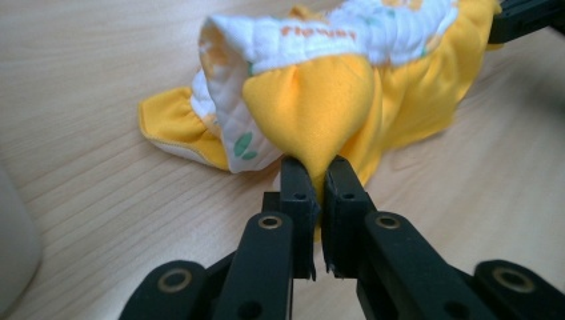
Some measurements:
How far off is the surface at (48, 151) from whoever took this picture?
The distance from the camera to the surface at (48, 151) is 6.4 inches.
distance camera the surface at (53, 218)
Looking through the camera, the surface at (53, 218) is about 5.8 inches away.
What distance is the surface at (363, 87) from the camera at?
The camera sees the surface at (363, 87) at a depth of 4.2 inches.
Is the surface at (140, 148) farther from the camera than the surface at (168, 56)? Reply YES or NO.
NO
Need the closer of the surface at (124, 278) and the surface at (299, 266) to the camera.
Comparing the surface at (124, 278) and the surface at (299, 266), the smaller distance from the camera belongs to the surface at (299, 266).
How far apart are the surface at (299, 266) and the surface at (48, 151) in real space, point to point?
The surface at (299, 266) and the surface at (48, 151) are 6.5 inches apart.
